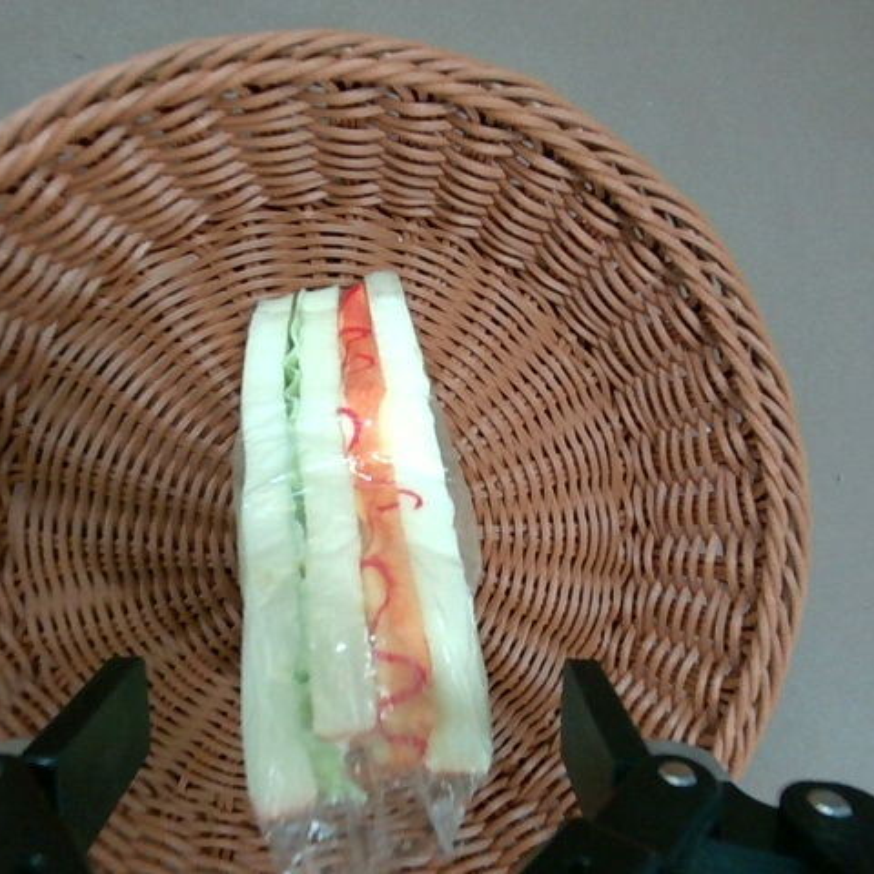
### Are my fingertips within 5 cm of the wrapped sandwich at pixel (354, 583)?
yes

